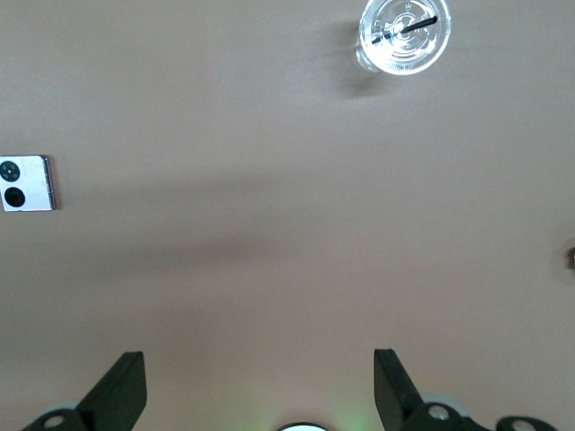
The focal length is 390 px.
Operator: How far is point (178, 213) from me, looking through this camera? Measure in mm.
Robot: Around 612 mm.
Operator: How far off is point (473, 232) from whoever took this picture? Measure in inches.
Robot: Around 24.3 in.
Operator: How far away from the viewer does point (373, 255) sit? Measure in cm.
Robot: Around 62.7 cm.
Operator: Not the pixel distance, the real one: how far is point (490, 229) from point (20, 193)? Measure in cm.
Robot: Around 73.5 cm.
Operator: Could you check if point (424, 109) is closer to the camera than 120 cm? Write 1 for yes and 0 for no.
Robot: 1
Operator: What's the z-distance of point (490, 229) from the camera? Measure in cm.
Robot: Around 61.5 cm.
